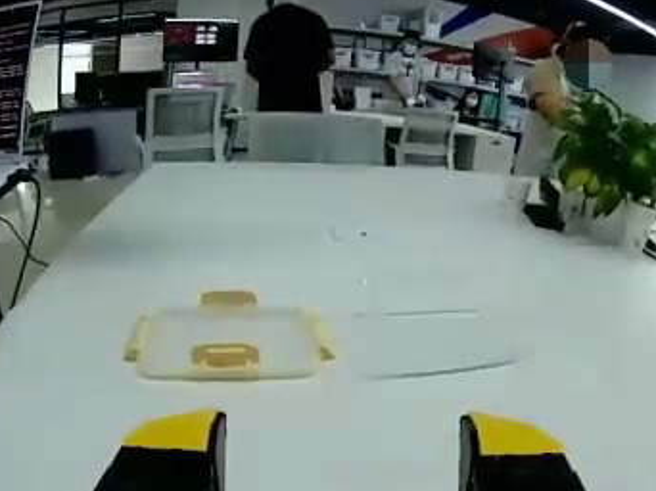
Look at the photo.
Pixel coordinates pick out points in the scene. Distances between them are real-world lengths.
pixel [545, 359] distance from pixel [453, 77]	566 cm
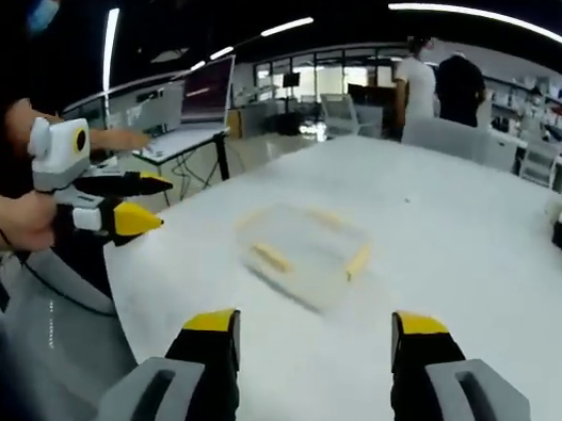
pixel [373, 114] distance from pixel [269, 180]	408 cm
